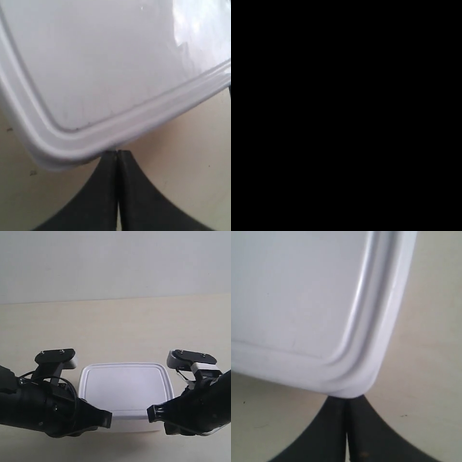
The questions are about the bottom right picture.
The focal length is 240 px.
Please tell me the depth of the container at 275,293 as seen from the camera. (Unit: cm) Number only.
17.0

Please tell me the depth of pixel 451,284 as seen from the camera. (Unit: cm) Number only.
13.8

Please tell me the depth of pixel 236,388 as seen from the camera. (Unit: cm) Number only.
19.9

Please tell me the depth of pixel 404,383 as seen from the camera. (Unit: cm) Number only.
15.2

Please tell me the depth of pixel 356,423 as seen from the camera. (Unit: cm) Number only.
8.3

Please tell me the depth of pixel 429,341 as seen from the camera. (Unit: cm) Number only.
14.5

